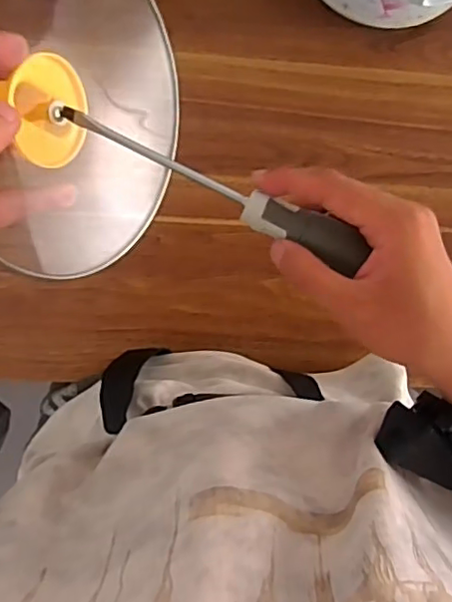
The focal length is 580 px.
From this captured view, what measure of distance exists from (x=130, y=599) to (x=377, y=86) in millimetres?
544

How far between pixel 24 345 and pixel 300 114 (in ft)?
1.255

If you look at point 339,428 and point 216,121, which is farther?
point 216,121

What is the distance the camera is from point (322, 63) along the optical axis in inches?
24.18

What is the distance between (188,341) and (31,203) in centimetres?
34.7

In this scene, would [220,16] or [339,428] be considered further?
[220,16]

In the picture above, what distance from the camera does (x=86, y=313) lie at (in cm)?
64.6

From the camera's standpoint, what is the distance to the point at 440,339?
0.276m

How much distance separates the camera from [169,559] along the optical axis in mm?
262

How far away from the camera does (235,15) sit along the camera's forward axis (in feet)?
2.058

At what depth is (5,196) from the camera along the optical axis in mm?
315

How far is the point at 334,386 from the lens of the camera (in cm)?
55.0

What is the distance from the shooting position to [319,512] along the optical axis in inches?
11.94

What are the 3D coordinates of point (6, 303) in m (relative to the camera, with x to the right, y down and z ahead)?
(-0.222, 0.005, 0.654)

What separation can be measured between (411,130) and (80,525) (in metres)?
0.506

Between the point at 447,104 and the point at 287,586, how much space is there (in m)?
0.539

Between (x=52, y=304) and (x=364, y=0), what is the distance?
433 mm

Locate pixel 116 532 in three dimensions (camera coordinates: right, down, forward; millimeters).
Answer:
(-54, 121, 308)

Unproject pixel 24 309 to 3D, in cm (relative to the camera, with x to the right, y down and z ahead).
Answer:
(-20.4, 1.1, 65.2)

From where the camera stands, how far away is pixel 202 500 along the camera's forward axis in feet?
0.948
